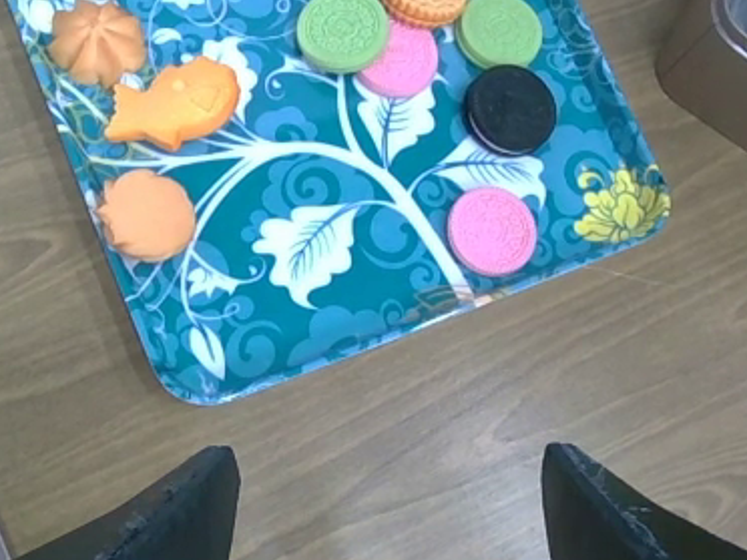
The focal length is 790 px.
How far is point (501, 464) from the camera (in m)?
0.36
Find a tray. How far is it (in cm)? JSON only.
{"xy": [320, 259], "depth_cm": 35.8}
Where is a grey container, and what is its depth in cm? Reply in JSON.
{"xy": [717, 73], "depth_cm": 39.8}
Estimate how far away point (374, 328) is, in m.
0.36
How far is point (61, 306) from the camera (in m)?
0.33
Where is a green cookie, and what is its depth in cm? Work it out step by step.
Pixel: (342, 29)
Opposite edges: (298, 31), (388, 31)
Size in the image = 388 - 298 = 90 px
True size ≈ 4.3 cm
Depth = focal length × true size / size in the image = 790 × 4.3 / 90 = 37.7 cm
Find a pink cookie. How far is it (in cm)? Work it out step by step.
Pixel: (490, 223)
Opposite edges: (448, 231), (537, 231)
Size in the image = 537 - 448 = 89 px
True size ≈ 4.4 cm
Depth = focal length × true size / size in the image = 790 × 4.4 / 89 = 39.1 cm
